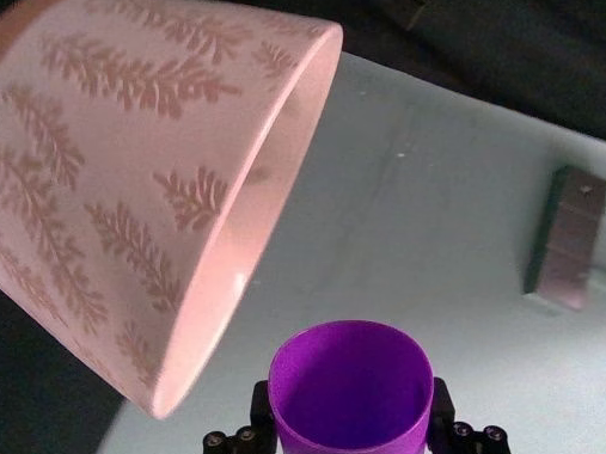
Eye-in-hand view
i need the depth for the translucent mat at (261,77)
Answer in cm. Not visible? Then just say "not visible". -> not visible
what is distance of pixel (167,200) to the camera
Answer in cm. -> 9.5 cm
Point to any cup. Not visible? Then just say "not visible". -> (352,398)
